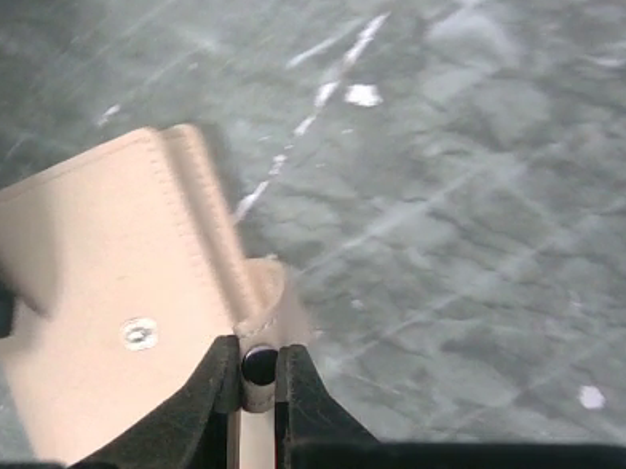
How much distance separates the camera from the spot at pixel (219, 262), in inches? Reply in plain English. The spot at pixel (219, 262) lies at roughly 7.0 inches from the camera.
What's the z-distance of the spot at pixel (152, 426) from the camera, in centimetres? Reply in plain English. The distance from the camera to the spot at pixel (152, 426) is 9.1 centimetres.
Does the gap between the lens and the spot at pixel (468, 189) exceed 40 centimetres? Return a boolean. False
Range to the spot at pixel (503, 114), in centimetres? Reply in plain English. From the lens, the spot at pixel (503, 114) is about 18.3 centimetres away.
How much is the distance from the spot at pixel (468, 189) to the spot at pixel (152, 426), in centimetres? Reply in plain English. The 3D distance between the spot at pixel (468, 189) and the spot at pixel (152, 426) comes to 12.3 centimetres.
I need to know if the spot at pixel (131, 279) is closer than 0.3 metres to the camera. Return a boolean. True
